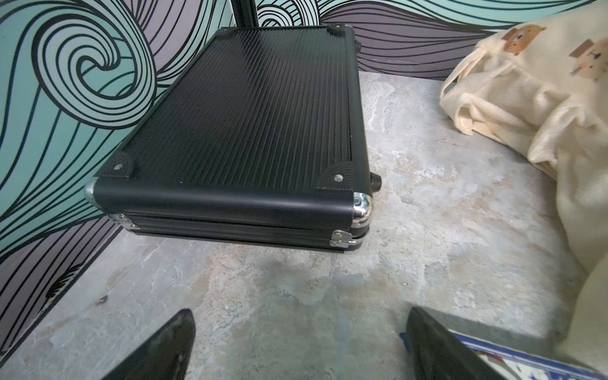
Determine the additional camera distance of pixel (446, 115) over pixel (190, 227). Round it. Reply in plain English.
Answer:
Pixel (446, 115) is 4 inches farther back.
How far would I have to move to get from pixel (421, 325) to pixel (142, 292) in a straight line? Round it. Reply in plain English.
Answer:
roughly 8 inches
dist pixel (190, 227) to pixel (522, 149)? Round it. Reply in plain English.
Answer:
Somewhere around 13 inches.
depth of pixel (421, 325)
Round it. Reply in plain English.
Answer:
3 inches, roughly.
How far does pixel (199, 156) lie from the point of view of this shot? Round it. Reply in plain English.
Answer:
I'd say 6 inches.
